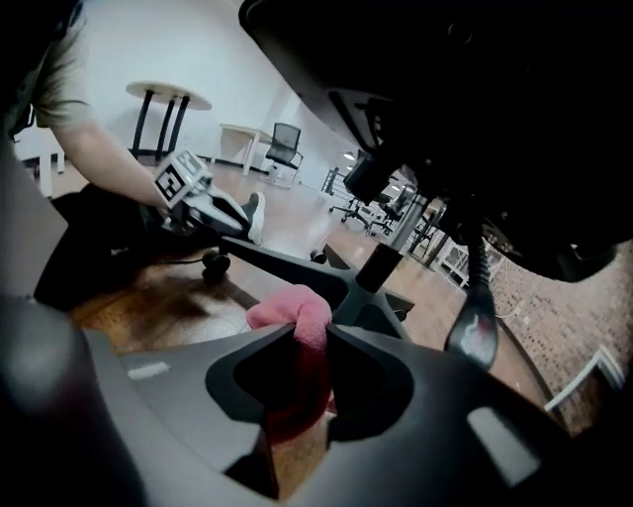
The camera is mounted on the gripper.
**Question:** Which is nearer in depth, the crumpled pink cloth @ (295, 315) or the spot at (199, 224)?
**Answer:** It's the crumpled pink cloth @ (295, 315).

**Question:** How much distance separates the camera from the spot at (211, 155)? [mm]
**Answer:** That's 2092 mm.

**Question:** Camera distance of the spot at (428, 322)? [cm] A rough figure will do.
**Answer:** About 58 cm.

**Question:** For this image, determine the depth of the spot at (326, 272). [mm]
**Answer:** 270 mm.

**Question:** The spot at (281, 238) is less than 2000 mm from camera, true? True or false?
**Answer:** true

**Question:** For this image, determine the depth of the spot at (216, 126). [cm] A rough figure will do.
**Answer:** Approximately 181 cm.

